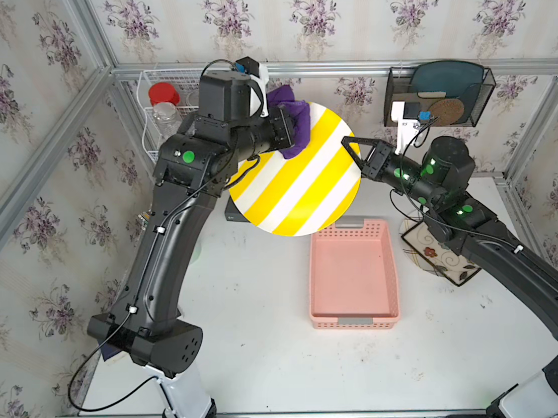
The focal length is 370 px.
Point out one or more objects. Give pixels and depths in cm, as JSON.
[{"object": "teal plate in holder", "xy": [456, 80], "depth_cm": 93.9}, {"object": "red lidded jar", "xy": [158, 92], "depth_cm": 92.8}]
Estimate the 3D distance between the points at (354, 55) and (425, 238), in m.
0.542
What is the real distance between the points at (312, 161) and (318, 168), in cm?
1.7
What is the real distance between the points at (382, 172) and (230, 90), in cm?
28.4
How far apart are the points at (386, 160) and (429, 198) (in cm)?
9.4
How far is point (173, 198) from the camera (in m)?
0.439
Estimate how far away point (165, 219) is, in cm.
43.4
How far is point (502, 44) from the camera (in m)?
0.950
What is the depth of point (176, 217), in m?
0.434
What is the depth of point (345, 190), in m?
0.670
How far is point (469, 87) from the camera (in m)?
0.931
